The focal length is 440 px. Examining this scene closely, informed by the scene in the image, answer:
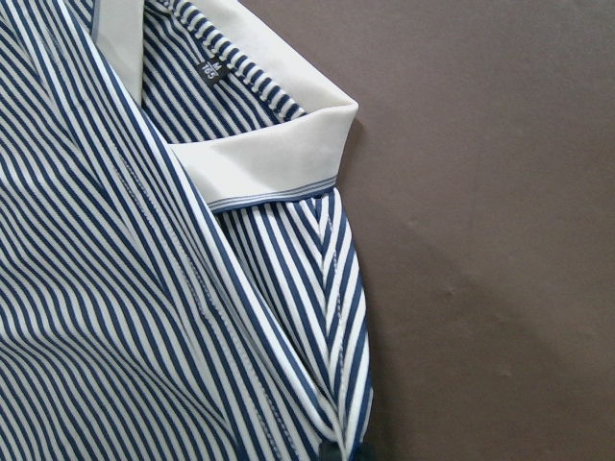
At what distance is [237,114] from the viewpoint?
0.762 feet

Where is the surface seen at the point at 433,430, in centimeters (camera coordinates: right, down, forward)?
(5.6, 9.0, 19.7)

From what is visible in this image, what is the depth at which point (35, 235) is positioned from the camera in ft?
0.766

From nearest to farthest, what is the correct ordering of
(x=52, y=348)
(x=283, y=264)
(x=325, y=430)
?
1. (x=325, y=430)
2. (x=283, y=264)
3. (x=52, y=348)

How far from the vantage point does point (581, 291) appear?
0.625 feet

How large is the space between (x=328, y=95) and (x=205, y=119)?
0.067m

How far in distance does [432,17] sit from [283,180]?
0.111 m

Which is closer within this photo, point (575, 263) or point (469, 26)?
point (575, 263)

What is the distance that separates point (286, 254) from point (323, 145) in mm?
56

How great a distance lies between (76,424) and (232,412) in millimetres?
94

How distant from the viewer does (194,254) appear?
0.666 feet

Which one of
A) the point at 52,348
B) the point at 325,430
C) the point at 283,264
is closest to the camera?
the point at 325,430

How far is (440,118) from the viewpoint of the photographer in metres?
0.215

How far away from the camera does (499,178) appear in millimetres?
205

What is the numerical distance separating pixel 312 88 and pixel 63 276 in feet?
0.529

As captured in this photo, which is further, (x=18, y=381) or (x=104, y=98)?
(x=18, y=381)

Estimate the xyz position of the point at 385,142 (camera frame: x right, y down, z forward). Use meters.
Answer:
(0.039, -0.043, 0.219)

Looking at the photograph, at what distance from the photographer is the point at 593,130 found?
19.7 centimetres

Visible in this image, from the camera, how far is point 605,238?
0.626 ft

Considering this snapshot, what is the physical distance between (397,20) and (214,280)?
0.524ft

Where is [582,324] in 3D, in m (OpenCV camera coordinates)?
(0.117, 0.041, 0.189)

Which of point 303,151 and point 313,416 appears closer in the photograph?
point 313,416

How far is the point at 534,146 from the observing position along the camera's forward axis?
0.203m
